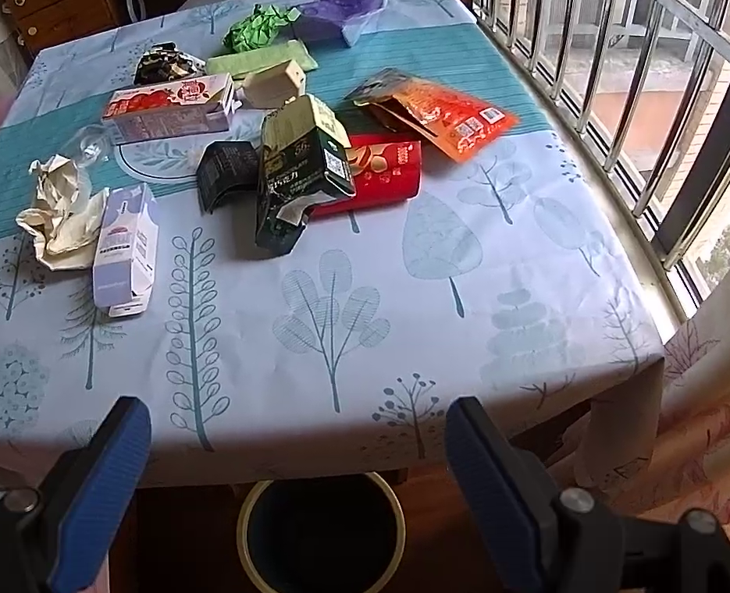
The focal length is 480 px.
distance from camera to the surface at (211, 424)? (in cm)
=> Its depth is about 28.5 centimetres.
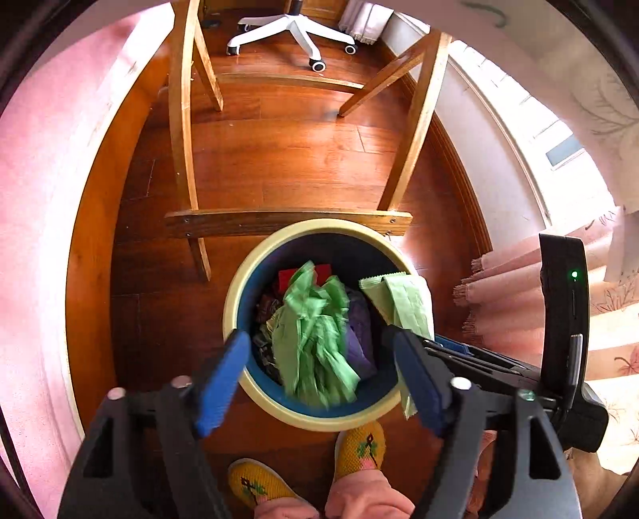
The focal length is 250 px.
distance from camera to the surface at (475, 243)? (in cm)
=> Its depth is about 63.6 centimetres.
